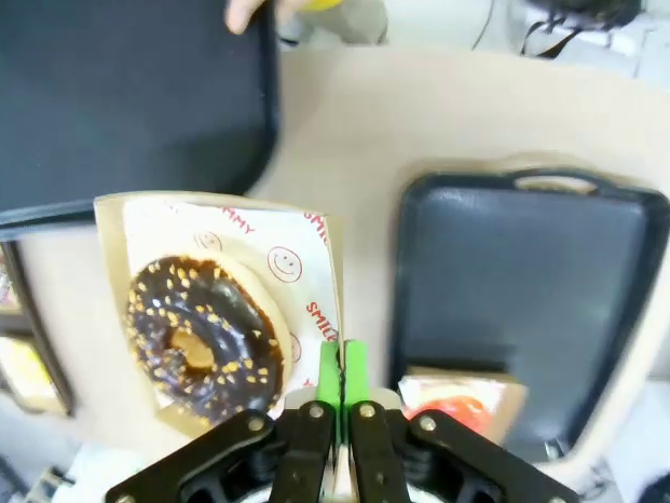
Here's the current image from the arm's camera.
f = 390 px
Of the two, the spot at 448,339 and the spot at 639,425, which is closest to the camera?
The spot at 448,339 is closer to the camera.
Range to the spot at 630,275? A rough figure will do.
It's roughly 34 centimeters from the lens.
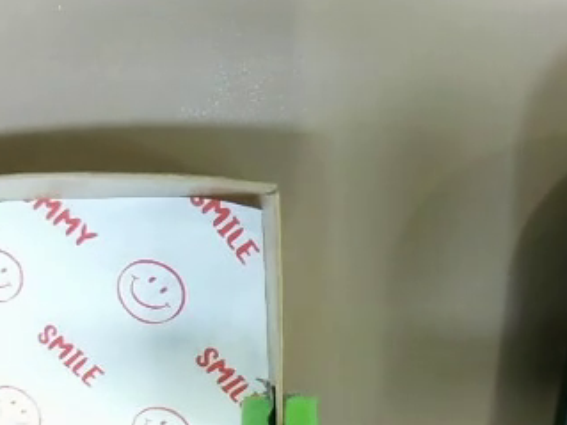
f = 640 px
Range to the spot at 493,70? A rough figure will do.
It's roughly 14 centimeters from the lens.
